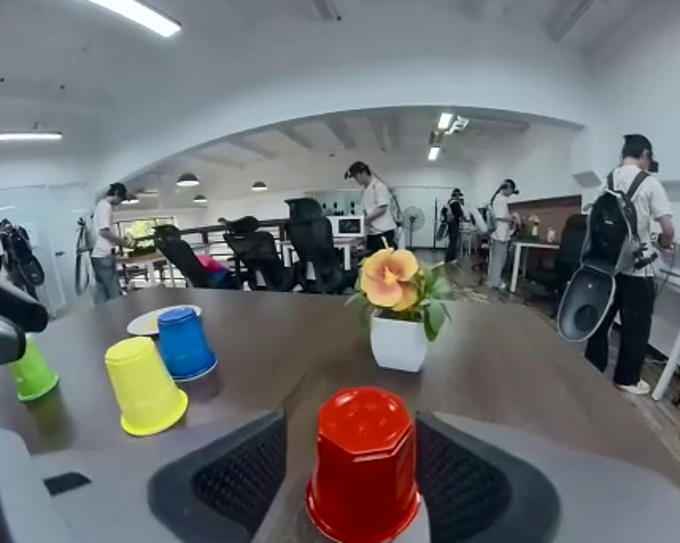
red cup position in the image: column 364, row 469
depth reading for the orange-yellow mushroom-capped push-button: no orange-yellow mushroom-capped push-button in view
the spot at pixel column 256, row 246 depth: 1.92 m
